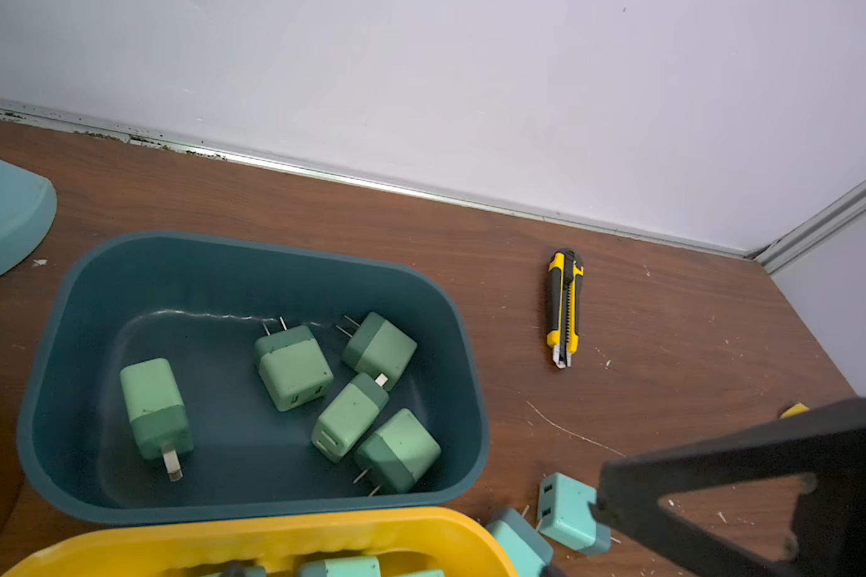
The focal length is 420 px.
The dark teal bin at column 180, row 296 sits 10.4 inches from the gripper's fingertips.
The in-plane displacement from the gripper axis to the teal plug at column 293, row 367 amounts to 2.5 inches left and 2.4 inches down.
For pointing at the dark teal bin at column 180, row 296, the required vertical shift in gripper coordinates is down.
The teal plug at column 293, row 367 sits 8.0 inches from the gripper's fingertips.
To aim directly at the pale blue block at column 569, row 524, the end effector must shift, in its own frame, down.
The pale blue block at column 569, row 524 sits 9.9 inches from the gripper's fingertips.
